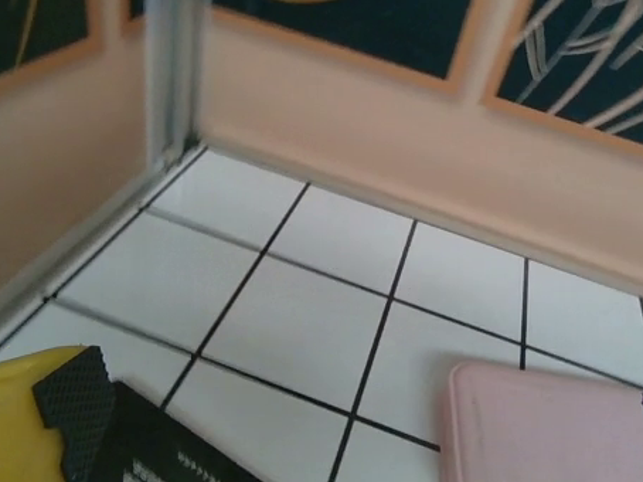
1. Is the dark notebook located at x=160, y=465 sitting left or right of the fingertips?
left
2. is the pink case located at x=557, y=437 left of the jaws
No
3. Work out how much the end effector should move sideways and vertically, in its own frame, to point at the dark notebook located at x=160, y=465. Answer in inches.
left 4.0 and down 6.7
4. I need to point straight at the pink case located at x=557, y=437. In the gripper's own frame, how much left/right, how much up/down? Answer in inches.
right 4.0 and down 7.8
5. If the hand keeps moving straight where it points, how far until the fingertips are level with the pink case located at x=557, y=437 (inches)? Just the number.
5.7
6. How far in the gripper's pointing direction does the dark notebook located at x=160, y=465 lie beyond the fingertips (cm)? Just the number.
10.5
